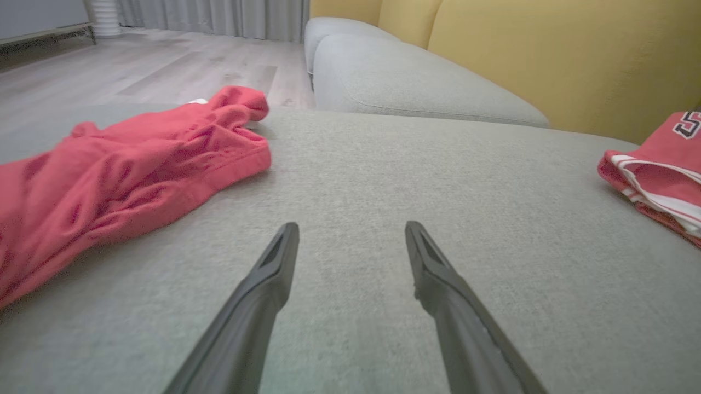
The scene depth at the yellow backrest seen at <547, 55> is 737 mm.
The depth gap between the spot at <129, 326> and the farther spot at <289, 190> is 85 mm.
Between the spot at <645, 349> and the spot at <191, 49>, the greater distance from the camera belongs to the spot at <191, 49>.
